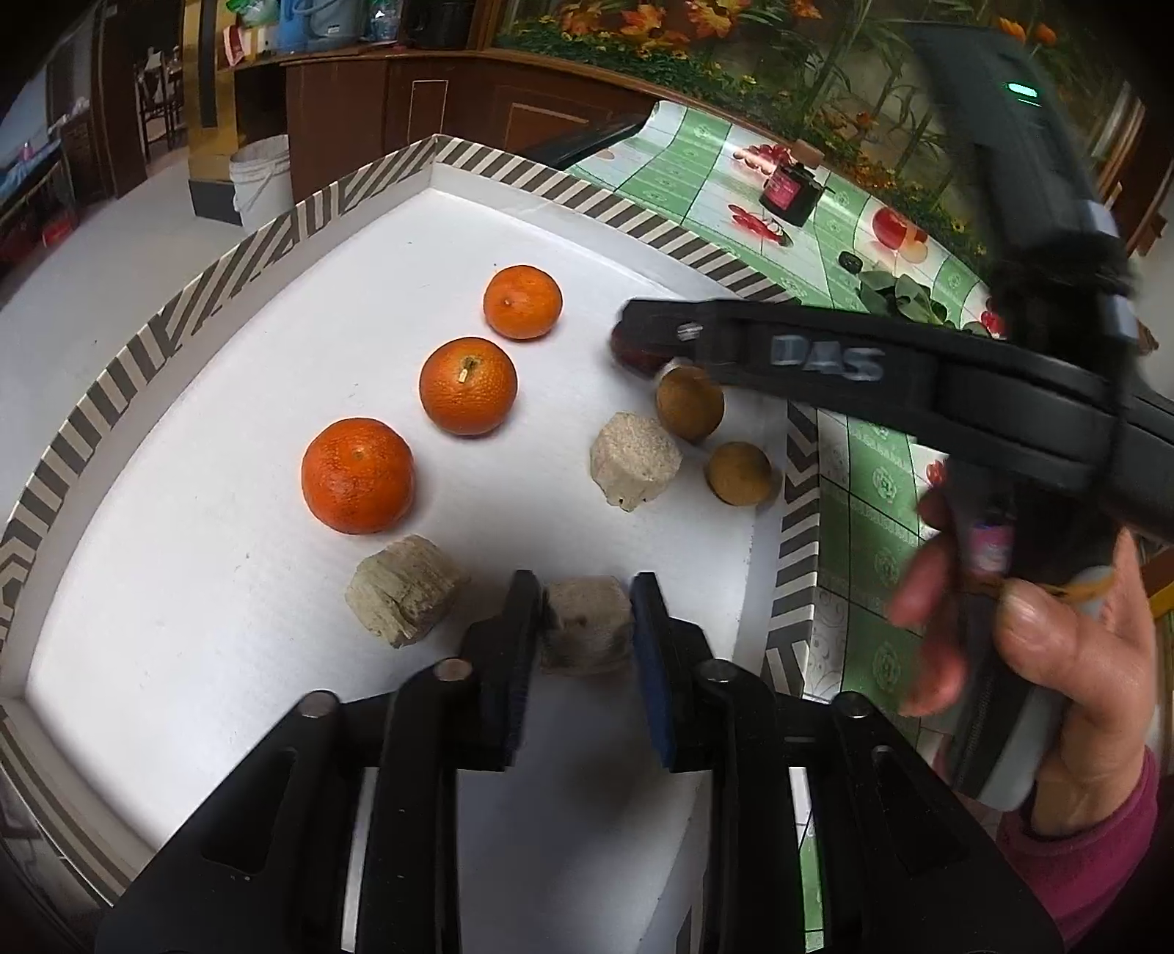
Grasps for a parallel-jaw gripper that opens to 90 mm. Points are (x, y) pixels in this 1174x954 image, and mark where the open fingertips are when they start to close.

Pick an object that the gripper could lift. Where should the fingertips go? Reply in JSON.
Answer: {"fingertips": [[389, 395], [543, 418]]}

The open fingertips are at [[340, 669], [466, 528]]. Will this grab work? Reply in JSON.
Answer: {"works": true}

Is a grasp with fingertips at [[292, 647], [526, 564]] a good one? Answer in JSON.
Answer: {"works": true}

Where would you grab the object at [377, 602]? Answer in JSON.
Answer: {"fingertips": [[364, 668], [445, 533]]}

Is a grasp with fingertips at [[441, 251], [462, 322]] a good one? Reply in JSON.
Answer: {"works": false, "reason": "slips"}

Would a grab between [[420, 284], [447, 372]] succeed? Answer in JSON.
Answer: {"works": false, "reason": "misses"}

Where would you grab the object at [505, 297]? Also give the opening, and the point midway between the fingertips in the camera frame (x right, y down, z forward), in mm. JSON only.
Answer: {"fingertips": [[455, 302], [579, 333]], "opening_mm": 52, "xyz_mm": [-26, -66, 173]}

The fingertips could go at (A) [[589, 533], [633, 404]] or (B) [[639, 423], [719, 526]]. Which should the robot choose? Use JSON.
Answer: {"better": "A", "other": "slips"}

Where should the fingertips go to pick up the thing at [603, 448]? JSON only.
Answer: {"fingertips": [[570, 422], [683, 511]]}

